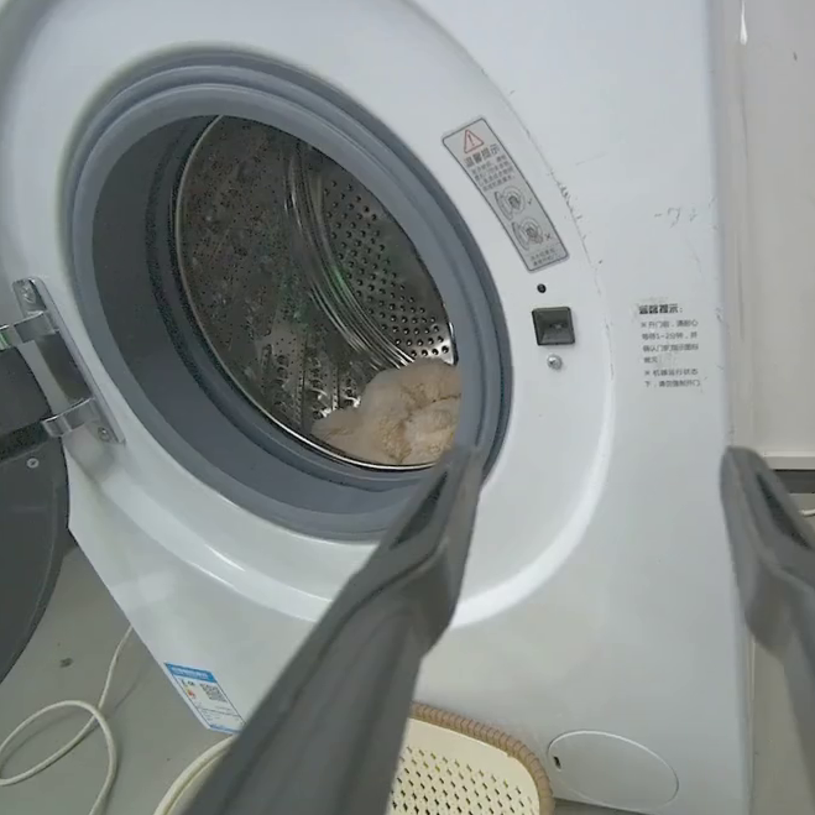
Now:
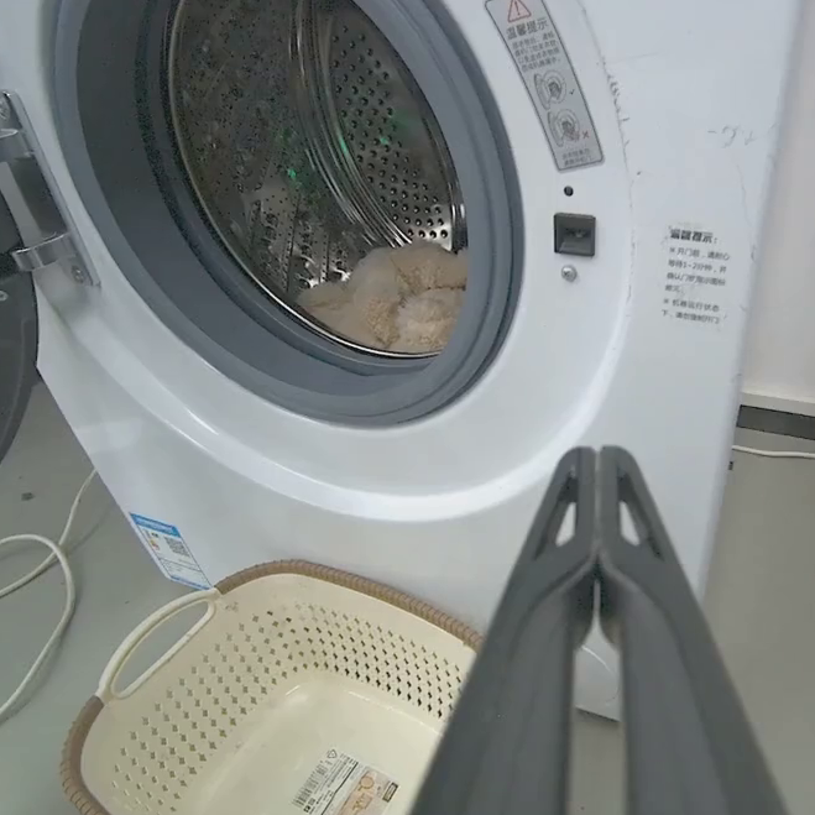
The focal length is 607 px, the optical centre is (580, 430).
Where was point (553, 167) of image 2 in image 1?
[524, 269]
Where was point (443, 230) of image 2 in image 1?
[443, 346]
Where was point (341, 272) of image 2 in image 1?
[352, 399]
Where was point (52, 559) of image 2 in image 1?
[93, 723]
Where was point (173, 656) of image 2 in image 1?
hidden
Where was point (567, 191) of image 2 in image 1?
[540, 288]
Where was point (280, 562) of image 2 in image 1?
hidden
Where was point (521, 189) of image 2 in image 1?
[498, 293]
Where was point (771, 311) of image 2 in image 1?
[769, 373]
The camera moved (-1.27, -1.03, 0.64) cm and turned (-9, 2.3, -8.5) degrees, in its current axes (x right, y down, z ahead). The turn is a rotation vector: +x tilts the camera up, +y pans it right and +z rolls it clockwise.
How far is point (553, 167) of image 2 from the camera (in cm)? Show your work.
Same point in image 1: (524, 269)
Lens distortion: small
Without the rotation = (524, 269) rotated by (9, -2.3, 8.5) degrees = (529, 152)
Disparity in x = 529 - 553 = -24 px
Pixels from centre = 529 - 580 = -51 px
Depth = (focal length * move right - pixels from centre * move ahead) / disparity = (607 * (-1.27) - (-51) * 0.64) / (-24) = (-770.89 - (-32.64)) / (-24) = -738.25 / (-24) = 30.8 cm
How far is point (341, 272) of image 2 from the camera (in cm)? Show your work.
Same point in image 1: (352, 399)
Lens distortion: small
Without the rotation = (352, 399) rotated by (9, -2.3, 8.5) degrees = (332, 264)
Disparity in x = 332 - 341 = -9 px, too small to triangulate
Depth by eye ~ 63.8 cm
